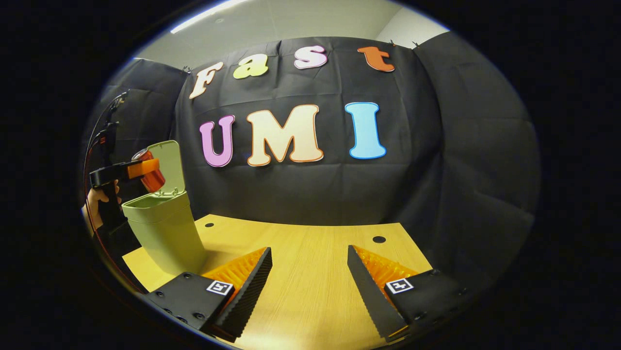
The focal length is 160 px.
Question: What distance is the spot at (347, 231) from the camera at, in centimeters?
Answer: 64.6

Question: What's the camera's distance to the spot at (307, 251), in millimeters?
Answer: 514

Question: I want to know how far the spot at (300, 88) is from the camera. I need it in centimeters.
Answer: 65.0

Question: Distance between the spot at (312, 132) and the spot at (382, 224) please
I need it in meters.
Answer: 0.603

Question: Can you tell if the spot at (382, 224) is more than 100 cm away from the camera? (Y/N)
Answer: N

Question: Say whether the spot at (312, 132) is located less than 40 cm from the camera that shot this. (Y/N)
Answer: N

